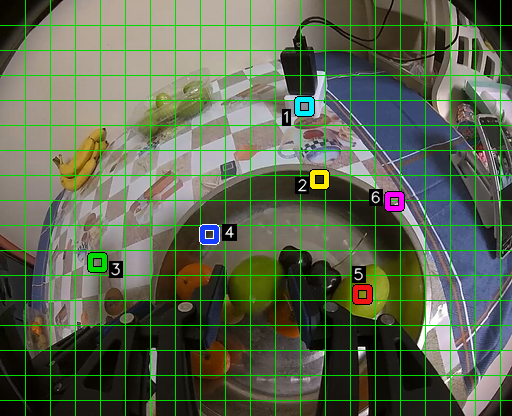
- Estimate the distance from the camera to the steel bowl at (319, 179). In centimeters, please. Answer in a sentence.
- Measured from the camera, the steel bowl at (319, 179) is 16.7 cm away.
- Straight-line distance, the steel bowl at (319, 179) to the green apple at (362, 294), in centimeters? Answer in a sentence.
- The segment joining the steel bowl at (319, 179) and the green apple at (362, 294) has a length of 10.5 cm.
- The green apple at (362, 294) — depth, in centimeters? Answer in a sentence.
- Relative to the camera, the green apple at (362, 294) sits at a depth of 11.1 cm.
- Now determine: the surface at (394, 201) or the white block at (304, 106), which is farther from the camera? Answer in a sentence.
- Between the surface at (394, 201) and the white block at (304, 106), the greater distance from the camera belongs to the white block at (304, 106).
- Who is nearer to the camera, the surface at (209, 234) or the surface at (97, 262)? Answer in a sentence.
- Measured from the camera, the closer of the surface at (209, 234) and the surface at (97, 262) is the surface at (209, 234).
